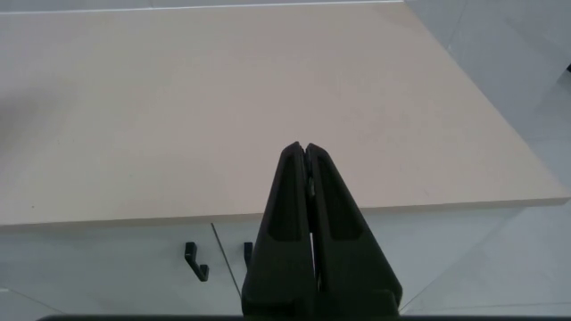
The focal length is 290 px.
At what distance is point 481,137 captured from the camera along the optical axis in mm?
407

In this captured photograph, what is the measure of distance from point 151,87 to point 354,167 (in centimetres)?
35.3

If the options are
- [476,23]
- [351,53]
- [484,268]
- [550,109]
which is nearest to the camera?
[351,53]

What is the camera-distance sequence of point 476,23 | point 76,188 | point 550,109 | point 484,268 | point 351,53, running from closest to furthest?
point 76,188 < point 351,53 < point 476,23 < point 484,268 < point 550,109

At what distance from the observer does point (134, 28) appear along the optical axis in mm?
626

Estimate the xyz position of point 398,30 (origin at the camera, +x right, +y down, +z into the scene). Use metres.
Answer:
(0.244, -0.275, 0.614)

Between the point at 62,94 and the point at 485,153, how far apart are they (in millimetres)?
646

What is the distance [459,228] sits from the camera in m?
0.397

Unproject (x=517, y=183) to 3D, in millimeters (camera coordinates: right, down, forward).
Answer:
(291, 29, 359)

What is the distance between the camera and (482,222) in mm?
385

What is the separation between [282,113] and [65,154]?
0.301m

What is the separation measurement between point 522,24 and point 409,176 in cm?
84.0

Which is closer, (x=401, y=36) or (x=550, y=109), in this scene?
(x=401, y=36)

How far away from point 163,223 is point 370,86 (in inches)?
14.81

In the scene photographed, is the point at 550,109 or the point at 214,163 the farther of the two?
the point at 550,109

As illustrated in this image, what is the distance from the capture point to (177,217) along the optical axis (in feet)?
1.077

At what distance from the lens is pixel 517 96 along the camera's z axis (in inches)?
42.92

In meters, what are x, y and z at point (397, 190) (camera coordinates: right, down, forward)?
(0.139, 0.037, 0.353)

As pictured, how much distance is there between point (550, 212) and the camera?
3.769ft

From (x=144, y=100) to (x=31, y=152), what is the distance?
0.162 meters

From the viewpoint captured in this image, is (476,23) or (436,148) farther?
(476,23)

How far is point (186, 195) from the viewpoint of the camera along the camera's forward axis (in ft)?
1.139

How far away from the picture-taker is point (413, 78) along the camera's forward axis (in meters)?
0.500
